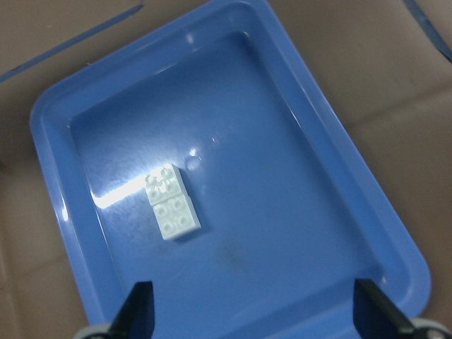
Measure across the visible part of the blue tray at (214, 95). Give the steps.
True size ≈ 26.2 cm
Opposite edges: (77, 284), (349, 139)
Apparent size = √((349 - 77)² + (284 - 139)²) = 308 px
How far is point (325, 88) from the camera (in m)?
0.316
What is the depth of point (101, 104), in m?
0.358
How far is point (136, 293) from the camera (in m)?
0.132
